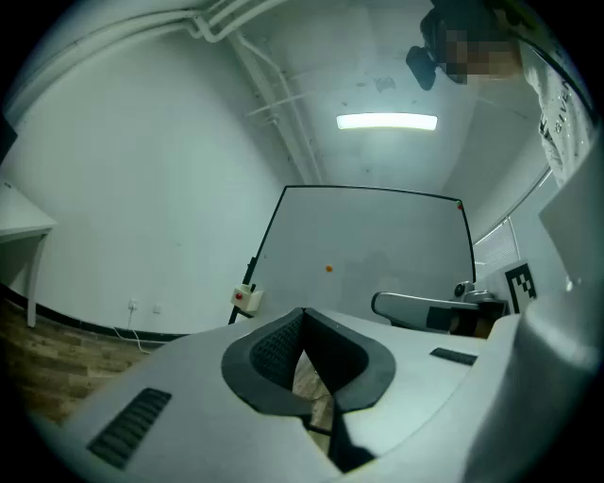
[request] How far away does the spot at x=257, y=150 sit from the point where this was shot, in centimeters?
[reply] Roughly 187.9 cm from the viewpoint.
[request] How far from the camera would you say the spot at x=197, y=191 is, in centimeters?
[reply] Close to 128.9 cm.
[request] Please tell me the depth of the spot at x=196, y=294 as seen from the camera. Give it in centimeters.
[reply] Roughly 143.3 cm from the viewpoint.
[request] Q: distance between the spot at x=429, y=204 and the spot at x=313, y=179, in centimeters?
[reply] I'd say 254.5 cm.
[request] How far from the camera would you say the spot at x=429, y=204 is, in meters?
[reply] Maybe 0.681 m.
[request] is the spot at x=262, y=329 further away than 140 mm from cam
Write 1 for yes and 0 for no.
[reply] 0
